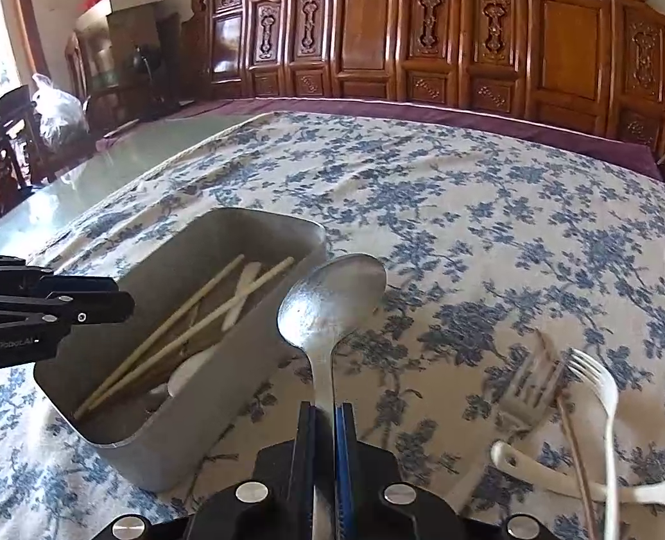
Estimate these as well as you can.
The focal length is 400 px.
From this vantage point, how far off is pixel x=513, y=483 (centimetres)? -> 16.7cm
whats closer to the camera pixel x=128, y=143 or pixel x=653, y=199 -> Pixel x=653, y=199
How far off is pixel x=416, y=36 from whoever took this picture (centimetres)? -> 115.2cm
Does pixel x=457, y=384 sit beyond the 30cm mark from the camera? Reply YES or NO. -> NO
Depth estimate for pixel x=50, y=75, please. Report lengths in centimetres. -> 156.8cm
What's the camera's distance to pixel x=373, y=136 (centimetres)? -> 59.9cm
